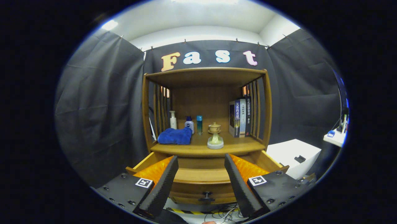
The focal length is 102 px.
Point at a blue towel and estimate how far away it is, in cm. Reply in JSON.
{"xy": [176, 136], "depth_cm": 47.7}
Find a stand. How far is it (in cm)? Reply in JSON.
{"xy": [215, 136], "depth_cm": 45.9}
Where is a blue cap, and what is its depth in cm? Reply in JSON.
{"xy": [189, 119], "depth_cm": 68.4}
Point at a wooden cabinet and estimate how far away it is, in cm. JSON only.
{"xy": [205, 124], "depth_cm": 75.4}
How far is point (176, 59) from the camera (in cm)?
114.4
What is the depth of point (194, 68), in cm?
38.1
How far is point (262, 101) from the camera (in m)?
1.10
